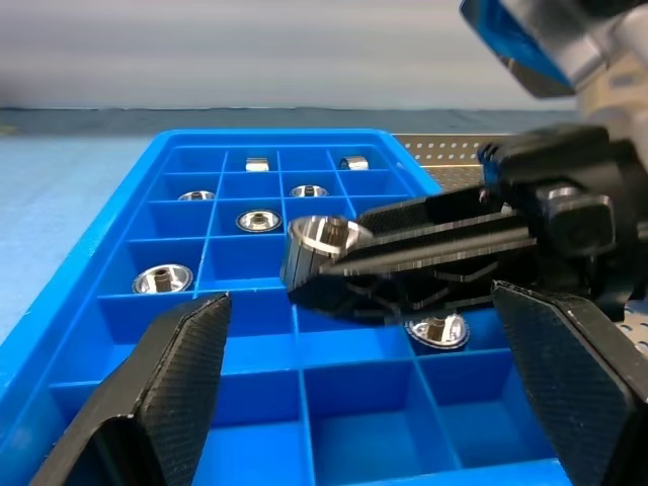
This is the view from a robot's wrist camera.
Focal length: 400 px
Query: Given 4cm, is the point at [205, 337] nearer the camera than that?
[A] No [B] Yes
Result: A
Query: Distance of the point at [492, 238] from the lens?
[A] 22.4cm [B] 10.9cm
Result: B
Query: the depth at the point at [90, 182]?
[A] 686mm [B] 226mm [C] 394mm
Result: C
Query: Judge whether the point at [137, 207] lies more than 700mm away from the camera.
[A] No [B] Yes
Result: A
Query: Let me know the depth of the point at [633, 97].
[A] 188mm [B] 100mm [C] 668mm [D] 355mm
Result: B
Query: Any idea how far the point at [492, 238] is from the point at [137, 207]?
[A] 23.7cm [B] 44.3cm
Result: A
